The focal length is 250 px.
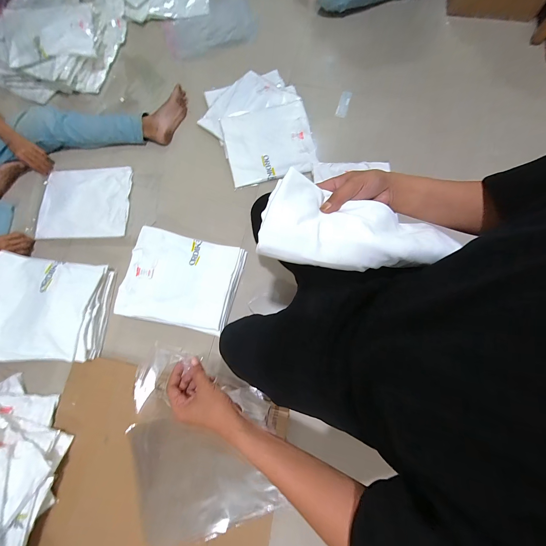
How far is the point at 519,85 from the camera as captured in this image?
113.9 centimetres

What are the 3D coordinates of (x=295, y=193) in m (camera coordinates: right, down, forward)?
(0.033, -0.118, 0.375)

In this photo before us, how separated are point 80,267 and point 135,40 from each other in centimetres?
102.3

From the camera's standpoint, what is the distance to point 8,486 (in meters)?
0.615

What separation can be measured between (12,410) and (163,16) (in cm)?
155.6

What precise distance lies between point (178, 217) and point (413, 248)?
77.5 centimetres

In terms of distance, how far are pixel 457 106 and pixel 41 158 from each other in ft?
5.951

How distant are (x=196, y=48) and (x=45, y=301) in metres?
1.286

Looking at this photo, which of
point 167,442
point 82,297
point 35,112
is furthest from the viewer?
point 35,112

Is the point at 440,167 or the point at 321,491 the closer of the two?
the point at 321,491

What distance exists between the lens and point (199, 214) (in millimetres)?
915

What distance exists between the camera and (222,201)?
36.39 inches

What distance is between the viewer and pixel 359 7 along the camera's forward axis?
3.652ft

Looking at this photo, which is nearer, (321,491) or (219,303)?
(321,491)

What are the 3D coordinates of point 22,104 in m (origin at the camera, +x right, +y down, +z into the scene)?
(-1.054, -0.710, 1.063)

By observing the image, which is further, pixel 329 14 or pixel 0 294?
pixel 329 14

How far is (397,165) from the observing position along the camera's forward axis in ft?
4.713

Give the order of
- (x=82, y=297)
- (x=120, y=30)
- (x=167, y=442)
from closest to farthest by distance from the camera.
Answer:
(x=167, y=442), (x=82, y=297), (x=120, y=30)

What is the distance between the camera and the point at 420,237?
41.0 centimetres

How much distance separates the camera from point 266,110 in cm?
96.0

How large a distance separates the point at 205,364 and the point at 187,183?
2.086 ft

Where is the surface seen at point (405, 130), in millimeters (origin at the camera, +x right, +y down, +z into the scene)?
(691, -743, 1318)

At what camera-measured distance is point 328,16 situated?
1.147m
